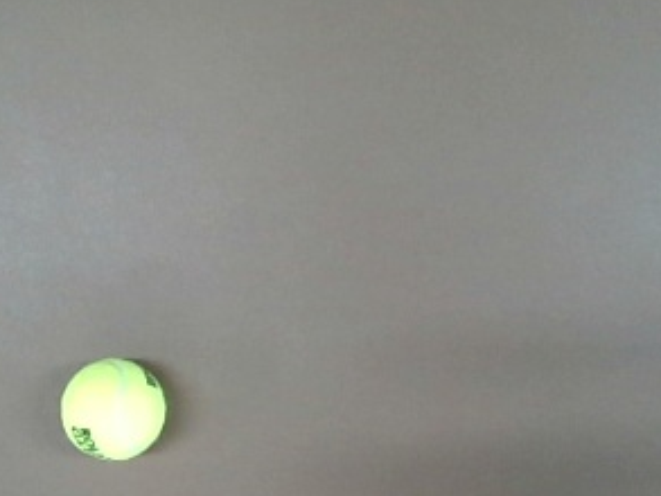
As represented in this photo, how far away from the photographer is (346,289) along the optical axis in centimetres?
61.3

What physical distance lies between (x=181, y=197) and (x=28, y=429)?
197 millimetres

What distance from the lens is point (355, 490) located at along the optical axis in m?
0.61

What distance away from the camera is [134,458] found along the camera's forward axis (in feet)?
1.97

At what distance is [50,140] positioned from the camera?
23.77 inches

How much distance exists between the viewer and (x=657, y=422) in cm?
62.3

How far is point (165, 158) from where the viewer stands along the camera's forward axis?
608 mm

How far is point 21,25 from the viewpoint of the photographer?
1.984 feet

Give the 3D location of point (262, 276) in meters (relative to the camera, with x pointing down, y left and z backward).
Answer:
(0.021, 0.048, -0.610)

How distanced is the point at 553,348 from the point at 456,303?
7.6 centimetres

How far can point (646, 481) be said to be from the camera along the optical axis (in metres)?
0.62

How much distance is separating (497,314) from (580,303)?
59mm

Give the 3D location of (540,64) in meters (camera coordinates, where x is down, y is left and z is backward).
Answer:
(-0.122, -0.141, -0.624)

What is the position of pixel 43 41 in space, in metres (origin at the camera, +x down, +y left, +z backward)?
(-0.138, 0.195, -0.605)

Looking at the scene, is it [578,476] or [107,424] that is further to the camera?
[578,476]

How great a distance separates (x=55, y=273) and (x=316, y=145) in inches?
7.93

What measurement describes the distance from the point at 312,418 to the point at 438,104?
23.2 centimetres

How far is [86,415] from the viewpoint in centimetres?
54.3

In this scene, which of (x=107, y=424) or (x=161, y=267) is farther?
(x=161, y=267)

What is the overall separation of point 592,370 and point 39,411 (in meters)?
0.39
